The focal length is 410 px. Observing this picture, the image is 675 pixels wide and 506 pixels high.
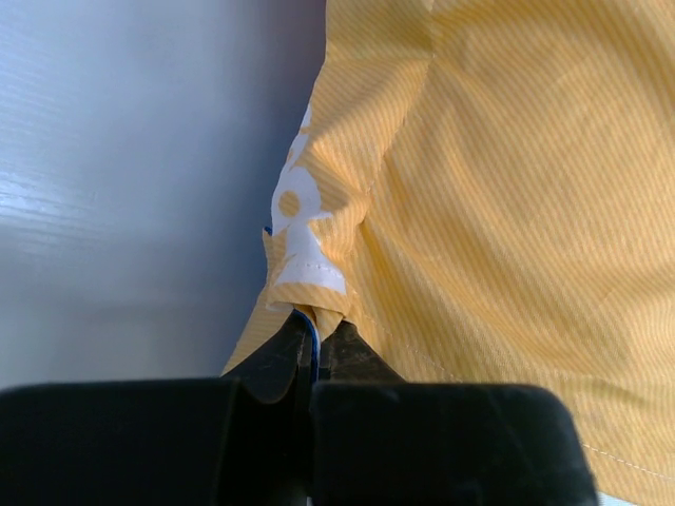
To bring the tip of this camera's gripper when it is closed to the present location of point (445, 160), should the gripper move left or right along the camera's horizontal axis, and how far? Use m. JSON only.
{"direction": "right", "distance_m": 0.049}

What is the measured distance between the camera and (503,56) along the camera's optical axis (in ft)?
0.562

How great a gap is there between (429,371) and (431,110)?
0.106 metres

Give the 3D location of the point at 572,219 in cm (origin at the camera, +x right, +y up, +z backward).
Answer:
(9.8, 1.7, -17.1)

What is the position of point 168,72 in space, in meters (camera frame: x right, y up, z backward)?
(-0.084, 0.093, -0.201)

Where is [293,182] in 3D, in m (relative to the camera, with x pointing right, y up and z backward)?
(-0.016, 0.027, -0.141)

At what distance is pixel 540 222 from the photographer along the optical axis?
168 mm

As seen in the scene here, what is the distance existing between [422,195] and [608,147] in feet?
0.281

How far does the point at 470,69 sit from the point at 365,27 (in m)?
0.047

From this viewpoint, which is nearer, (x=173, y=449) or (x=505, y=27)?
(x=173, y=449)

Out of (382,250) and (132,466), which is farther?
(382,250)

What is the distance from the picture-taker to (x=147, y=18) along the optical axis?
19.3 centimetres

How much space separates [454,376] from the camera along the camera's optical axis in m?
0.157

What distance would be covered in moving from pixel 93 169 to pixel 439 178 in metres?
0.151

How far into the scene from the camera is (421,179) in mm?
164

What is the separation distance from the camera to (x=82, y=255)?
7.16 inches

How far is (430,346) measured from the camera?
15.8 cm

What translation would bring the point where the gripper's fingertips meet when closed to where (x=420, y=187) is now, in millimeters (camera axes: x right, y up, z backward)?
(38, 46, -15)

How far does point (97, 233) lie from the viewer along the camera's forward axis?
18.5 cm

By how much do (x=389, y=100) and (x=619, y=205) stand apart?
10.8 cm

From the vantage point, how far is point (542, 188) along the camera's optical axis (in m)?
0.169

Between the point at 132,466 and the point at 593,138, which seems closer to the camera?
the point at 132,466

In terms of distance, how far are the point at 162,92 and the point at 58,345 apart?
0.415 ft

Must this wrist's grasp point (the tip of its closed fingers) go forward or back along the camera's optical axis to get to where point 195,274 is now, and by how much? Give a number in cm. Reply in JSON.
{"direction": "forward", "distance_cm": 6.2}

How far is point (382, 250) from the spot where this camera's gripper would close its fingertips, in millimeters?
31
